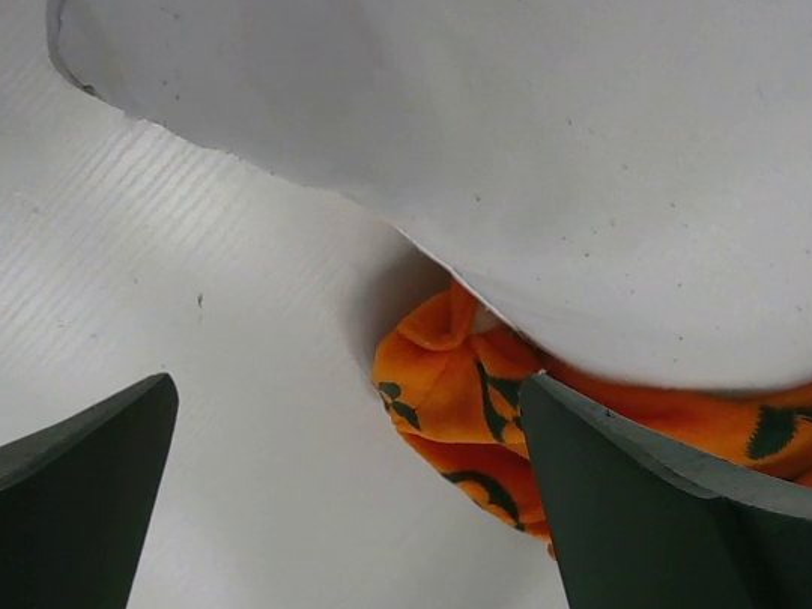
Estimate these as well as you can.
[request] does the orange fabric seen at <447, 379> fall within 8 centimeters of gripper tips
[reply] nope
